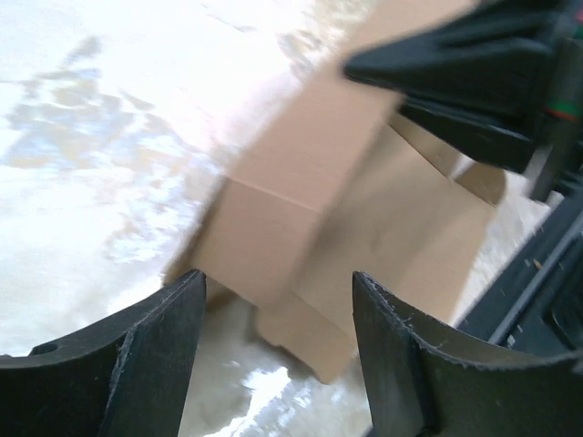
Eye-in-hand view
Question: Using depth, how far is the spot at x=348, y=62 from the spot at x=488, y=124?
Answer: 6.1 centimetres

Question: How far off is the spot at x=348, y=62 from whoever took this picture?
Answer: 14.9 centimetres

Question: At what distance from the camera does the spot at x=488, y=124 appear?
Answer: 13.1 centimetres

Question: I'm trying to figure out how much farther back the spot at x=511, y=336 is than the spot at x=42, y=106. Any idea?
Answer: 6.8 centimetres

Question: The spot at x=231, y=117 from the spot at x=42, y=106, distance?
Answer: 12.5 centimetres

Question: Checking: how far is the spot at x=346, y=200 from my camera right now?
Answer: 27.8 centimetres

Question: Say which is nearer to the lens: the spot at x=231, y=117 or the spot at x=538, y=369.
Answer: the spot at x=538, y=369

